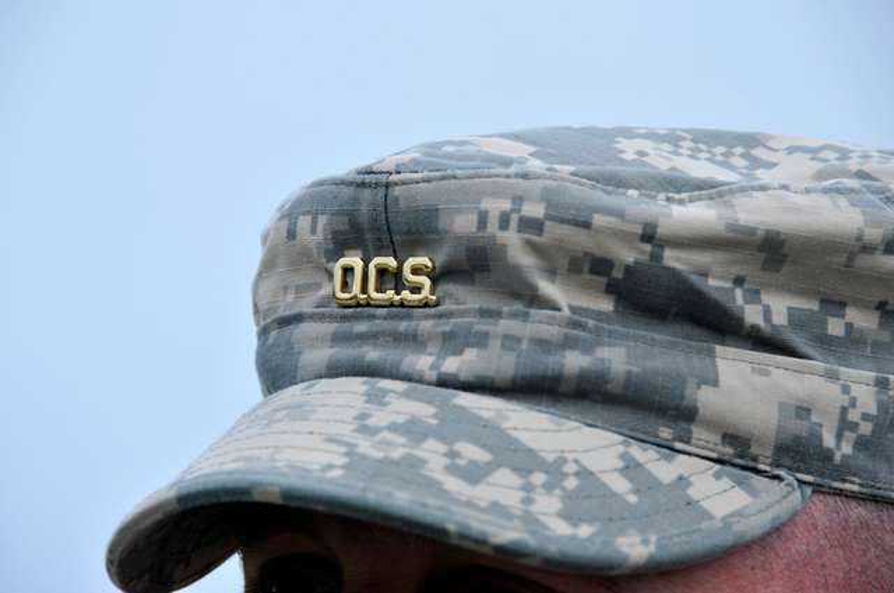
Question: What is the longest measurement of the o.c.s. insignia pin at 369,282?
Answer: 2.7 centimetres

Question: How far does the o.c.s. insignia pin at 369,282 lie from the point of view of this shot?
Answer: 44.6 centimetres

